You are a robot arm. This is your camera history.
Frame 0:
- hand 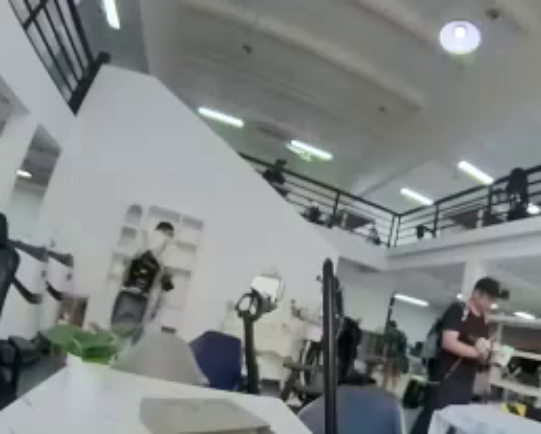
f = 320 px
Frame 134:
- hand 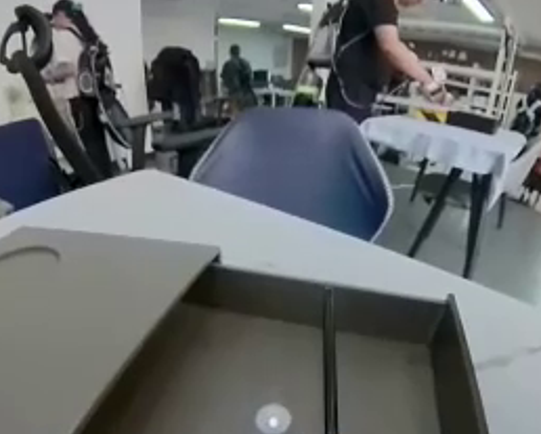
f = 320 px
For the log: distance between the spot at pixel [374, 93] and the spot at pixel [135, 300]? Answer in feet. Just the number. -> 5.6
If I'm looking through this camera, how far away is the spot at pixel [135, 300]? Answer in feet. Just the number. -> 0.5
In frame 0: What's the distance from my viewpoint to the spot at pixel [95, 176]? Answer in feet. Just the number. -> 12.0
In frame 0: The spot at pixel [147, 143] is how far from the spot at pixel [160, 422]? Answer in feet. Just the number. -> 12.7
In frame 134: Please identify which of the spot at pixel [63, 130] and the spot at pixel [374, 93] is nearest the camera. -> spot at pixel [63, 130]
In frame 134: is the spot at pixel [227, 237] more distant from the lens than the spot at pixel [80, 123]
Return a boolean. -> False
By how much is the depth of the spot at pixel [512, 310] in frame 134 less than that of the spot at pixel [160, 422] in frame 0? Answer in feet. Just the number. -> 1.1
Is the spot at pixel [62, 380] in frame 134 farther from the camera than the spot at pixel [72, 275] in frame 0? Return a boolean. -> False
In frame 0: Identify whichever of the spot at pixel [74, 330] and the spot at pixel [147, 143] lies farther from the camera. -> spot at pixel [147, 143]
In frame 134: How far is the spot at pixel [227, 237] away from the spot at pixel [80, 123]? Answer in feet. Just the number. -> 8.3
